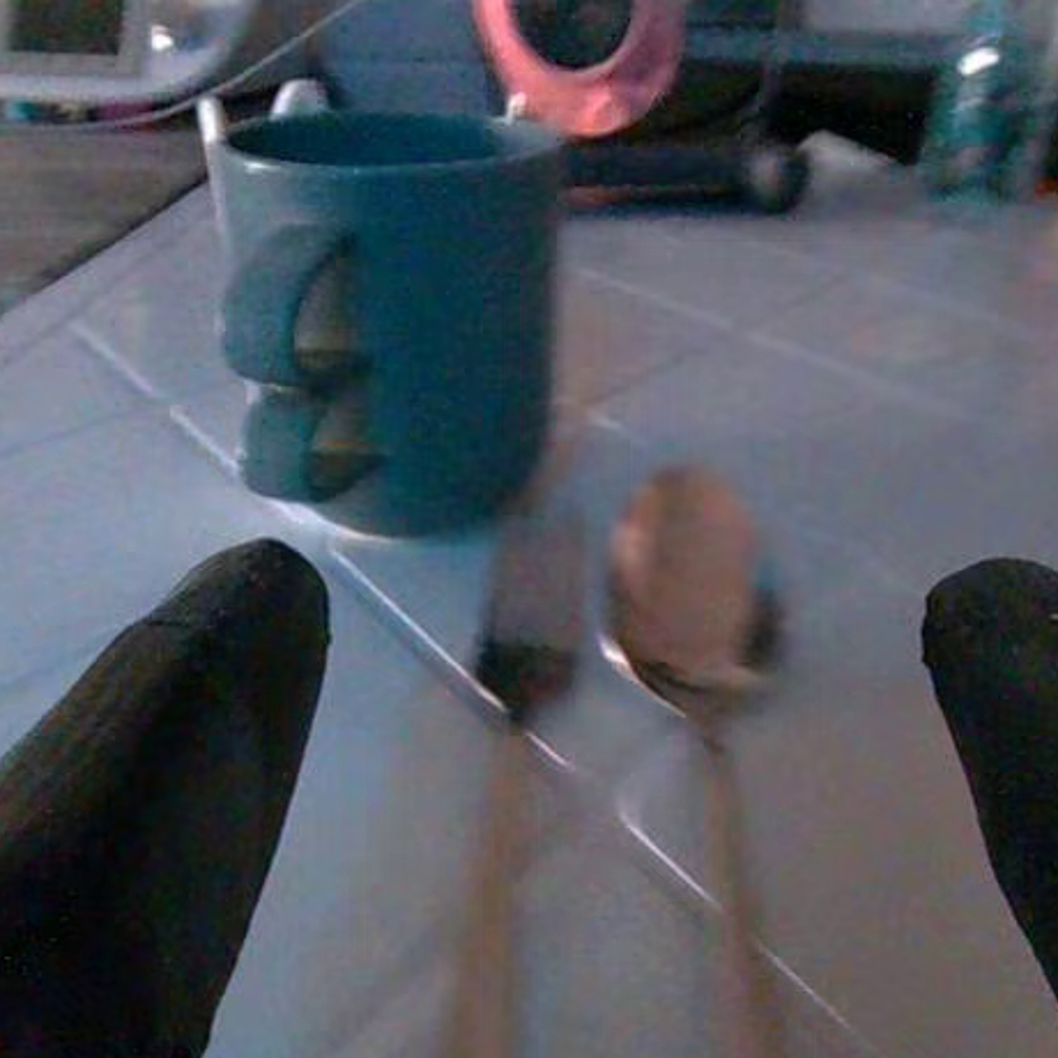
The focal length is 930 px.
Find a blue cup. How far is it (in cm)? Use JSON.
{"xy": [389, 240], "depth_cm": 18.7}
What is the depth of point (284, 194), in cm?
18.4
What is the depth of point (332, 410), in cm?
20.3
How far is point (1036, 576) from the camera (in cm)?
9.1
